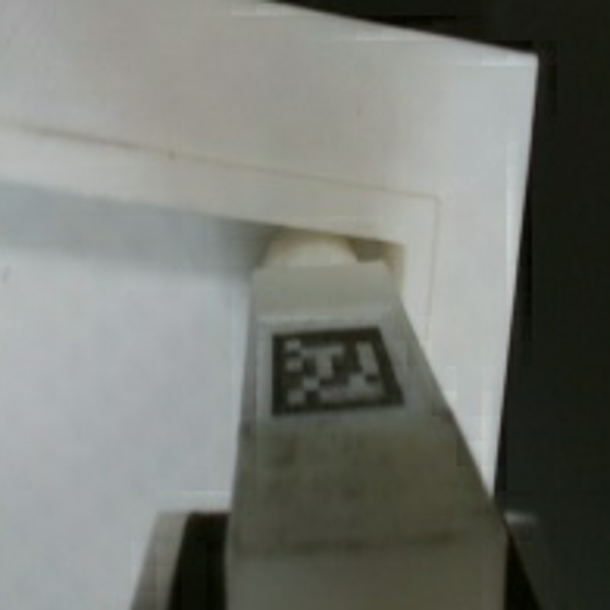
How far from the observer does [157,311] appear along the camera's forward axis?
5.48 inches

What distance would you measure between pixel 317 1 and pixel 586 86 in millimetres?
77

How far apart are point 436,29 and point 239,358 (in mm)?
75

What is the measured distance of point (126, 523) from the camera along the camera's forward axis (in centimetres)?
14.9

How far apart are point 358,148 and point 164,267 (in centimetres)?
5.9

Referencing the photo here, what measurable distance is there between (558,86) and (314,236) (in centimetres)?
7.5

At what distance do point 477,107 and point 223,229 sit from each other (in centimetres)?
6.8

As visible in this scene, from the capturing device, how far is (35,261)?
0.135 metres

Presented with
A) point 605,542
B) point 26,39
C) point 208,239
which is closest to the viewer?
point 26,39

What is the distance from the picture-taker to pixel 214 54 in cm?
10.5

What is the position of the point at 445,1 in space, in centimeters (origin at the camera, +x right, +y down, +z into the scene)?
(3.8, -4.6, 13.2)

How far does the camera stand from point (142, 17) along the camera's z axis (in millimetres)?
103

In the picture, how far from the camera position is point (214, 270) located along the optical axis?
0.138 metres

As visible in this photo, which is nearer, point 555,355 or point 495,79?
point 495,79

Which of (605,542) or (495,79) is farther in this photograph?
(605,542)

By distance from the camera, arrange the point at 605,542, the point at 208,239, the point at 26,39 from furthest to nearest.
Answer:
the point at 605,542
the point at 208,239
the point at 26,39

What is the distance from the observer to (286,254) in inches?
4.71

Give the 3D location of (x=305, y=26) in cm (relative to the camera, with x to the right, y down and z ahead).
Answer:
(0.0, -3.4, 10.5)

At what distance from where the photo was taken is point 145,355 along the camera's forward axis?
0.141m

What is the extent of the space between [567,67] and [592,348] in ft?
0.160

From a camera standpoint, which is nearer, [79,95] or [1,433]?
[79,95]

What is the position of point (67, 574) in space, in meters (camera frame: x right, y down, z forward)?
(-0.071, 0.045, 0.150)

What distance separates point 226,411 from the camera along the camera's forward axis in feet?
0.476
